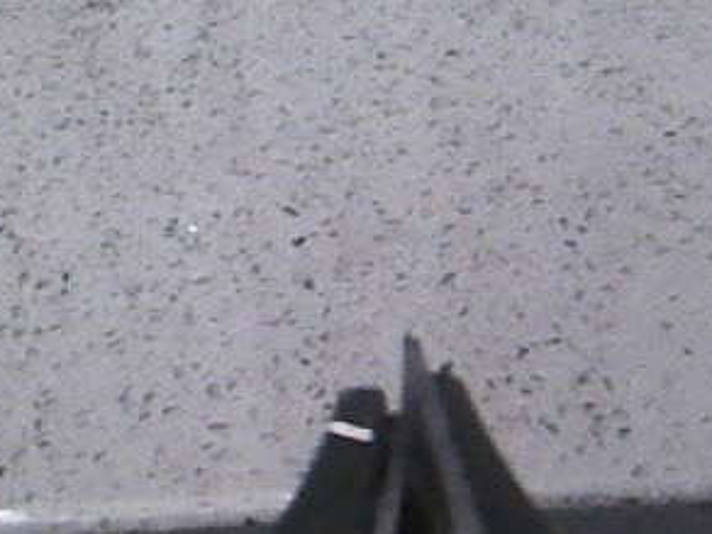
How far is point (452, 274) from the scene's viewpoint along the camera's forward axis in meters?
0.203

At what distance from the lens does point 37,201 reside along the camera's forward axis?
22.5 centimetres

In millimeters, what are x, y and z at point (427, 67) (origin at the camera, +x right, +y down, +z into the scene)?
(15, -42, 250)

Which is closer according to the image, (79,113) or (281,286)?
(281,286)

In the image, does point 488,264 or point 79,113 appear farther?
point 79,113

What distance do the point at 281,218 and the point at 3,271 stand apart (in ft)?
0.160

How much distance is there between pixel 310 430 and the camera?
0.180 meters

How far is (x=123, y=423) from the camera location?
0.604ft

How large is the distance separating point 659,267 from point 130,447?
0.296 ft

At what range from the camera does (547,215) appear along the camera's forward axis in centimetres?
21.2

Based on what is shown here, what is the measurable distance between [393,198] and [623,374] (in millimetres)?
56

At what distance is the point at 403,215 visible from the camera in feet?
0.705

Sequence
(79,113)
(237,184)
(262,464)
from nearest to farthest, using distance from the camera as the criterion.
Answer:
(262,464)
(237,184)
(79,113)

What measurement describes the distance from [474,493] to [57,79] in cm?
18.9

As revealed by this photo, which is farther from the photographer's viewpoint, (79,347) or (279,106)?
(279,106)

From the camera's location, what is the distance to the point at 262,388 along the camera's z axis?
18.7cm

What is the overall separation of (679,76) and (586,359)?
0.083 metres

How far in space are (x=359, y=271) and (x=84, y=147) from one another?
0.220ft

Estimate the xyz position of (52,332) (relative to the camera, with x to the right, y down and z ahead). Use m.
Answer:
(-0.049, 0.010, 0.199)

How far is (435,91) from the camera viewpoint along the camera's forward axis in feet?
0.800

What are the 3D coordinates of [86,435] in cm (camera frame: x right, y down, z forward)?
(-4.0, 2.5, 18.3)

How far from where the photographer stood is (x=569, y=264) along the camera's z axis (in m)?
0.203

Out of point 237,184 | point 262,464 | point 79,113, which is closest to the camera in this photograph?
point 262,464
